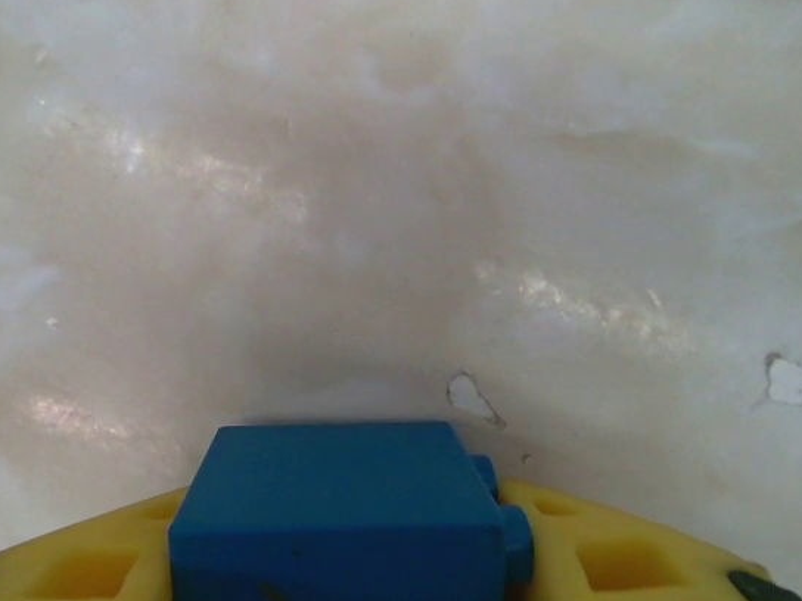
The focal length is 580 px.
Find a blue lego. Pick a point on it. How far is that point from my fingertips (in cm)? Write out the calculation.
Where the fingertips would meet: at (343, 512), depth ≈ 9.3 cm
Blue lego: at (363, 531), depth ≈ 6.7 cm
Forward = object depth - fingertip depth = 6.7 - 9.3 = -2.6 cm
Right of the fingertips ≈ 0.2 cm
Down from the fingertips ≈ -0.8 cm
Total distance = √(forward² + right² + down²) = √((-2.6)² + 0.2² + (-0.8)²) = 2.7 cm
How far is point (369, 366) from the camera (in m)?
0.098
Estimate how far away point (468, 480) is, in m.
0.076
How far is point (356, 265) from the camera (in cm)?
9.6
